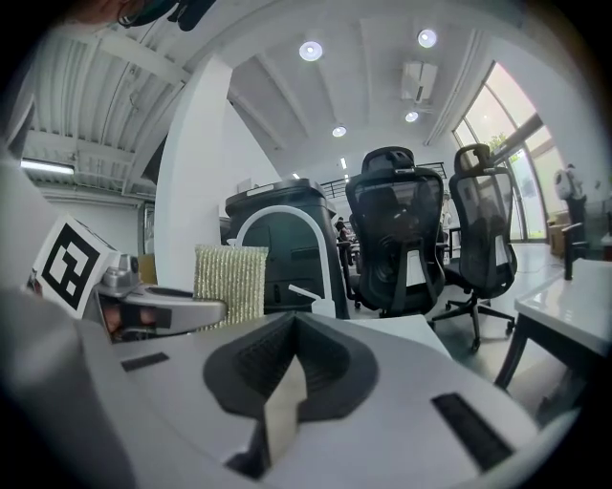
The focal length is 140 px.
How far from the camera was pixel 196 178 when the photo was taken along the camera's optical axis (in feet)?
1.724

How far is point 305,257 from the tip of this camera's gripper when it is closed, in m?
0.487

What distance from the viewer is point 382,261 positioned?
0.643 meters

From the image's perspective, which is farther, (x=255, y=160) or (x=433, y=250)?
(x=255, y=160)

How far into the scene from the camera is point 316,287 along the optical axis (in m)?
0.582

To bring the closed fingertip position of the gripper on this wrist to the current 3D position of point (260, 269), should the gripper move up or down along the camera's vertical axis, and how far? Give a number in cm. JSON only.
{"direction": "up", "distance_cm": 2.1}

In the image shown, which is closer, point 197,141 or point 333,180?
point 197,141

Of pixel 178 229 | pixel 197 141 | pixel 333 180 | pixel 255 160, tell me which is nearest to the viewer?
pixel 178 229

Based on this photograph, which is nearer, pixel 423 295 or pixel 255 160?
pixel 423 295

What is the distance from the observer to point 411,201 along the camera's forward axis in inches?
21.47

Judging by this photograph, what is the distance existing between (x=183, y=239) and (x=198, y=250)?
1.453 feet

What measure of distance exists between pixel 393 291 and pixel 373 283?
4.04 inches

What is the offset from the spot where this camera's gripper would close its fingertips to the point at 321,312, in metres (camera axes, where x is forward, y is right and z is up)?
(0.212, 0.057, -0.109)

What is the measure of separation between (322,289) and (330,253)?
6.25 inches

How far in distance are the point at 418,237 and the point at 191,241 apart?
3.179 feet

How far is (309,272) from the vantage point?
58.8 centimetres

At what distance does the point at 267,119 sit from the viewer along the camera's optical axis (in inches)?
143.39

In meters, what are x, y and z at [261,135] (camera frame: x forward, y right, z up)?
(3.876, -1.228, 3.455)

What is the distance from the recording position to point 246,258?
0.168 metres

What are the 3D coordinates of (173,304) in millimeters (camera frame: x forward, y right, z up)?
(100, -115, -55)

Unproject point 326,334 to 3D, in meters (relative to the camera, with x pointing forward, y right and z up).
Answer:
(0.075, 0.015, -0.053)

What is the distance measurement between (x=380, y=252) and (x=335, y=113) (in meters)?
4.987

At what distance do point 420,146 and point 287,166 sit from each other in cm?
470.3

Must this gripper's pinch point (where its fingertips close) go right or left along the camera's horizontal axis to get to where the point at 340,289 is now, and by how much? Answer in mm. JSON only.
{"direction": "right", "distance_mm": 190}

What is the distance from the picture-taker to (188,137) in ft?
1.556

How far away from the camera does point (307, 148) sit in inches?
176.24

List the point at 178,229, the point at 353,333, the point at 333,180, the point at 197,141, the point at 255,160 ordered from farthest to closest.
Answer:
the point at 333,180 > the point at 255,160 > the point at 197,141 > the point at 178,229 > the point at 353,333
